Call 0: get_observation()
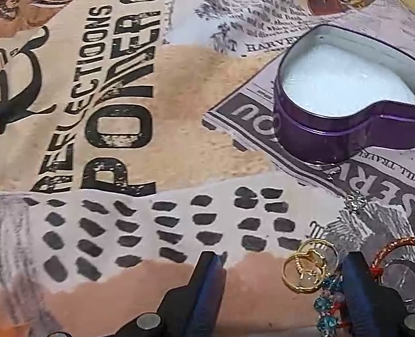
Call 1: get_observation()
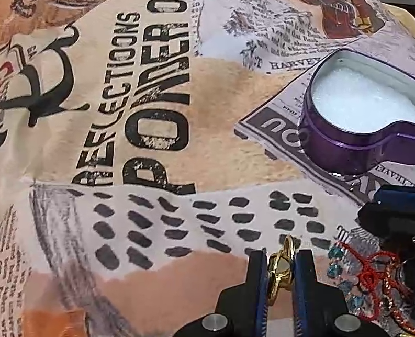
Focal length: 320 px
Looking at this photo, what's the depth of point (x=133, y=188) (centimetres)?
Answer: 16.1
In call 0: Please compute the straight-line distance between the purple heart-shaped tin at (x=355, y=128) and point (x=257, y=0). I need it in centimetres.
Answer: 18.7
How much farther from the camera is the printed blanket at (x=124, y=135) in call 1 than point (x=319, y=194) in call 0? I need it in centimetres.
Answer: 3.3
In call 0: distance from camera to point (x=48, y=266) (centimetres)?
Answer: 11.4
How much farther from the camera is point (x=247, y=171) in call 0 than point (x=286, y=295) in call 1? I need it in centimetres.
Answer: 4.9
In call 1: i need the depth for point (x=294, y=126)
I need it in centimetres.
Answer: 21.2
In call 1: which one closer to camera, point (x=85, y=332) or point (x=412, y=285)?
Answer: point (x=85, y=332)
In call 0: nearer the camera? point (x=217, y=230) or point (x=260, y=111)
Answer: point (x=217, y=230)
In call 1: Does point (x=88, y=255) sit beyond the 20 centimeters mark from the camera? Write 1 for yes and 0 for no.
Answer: 0
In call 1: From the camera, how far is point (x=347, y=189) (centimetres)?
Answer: 17.2
